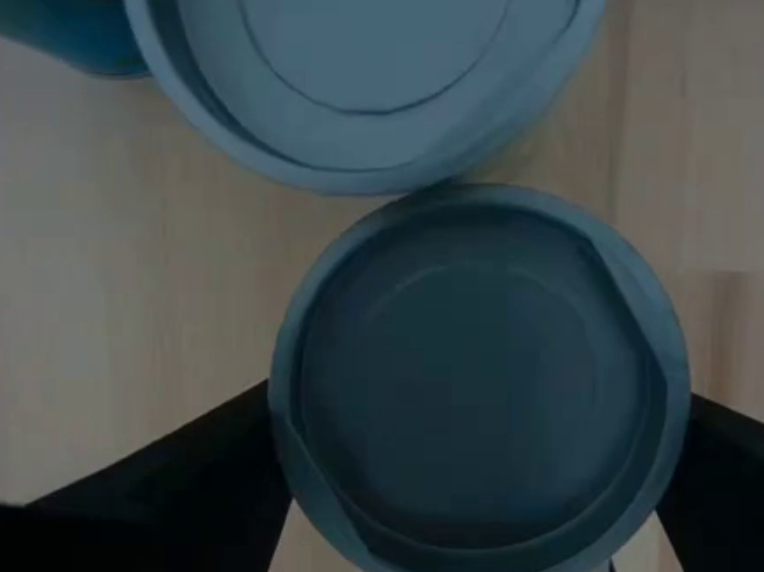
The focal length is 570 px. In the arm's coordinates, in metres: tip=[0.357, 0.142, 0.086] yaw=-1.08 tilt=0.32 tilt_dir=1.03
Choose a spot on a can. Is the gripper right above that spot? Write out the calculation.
Can: at (474, 389)
Spot straight below the gripper: (478, 404)
Gap right in the image ≈ 0.001 m
Gap up in the image ≈ 0.005 m
Image right, in the arm's axes = (cos(yaw), sin(yaw)) = (cos(-1.08), sin(-1.08)) = (0.471, -0.882)
Image up, in the arm's axes = (-sin(yaw), cos(yaw)) = (0.882, 0.471)
Move = gap right · image right + gap up · image up = 0.001 · (0.471, -0.882) + 0.005 · (0.882, 0.471) = (0.005, 0.001) m
New position = tip + move = (0.357, 0.142) + (0.005, 0.001) = (0.362, 0.143) m
Length of the move = √(0.005² + 0.001²) = 0.005 m
Lined up (within 0.02 m)? 0.005 < 0.02, so yes
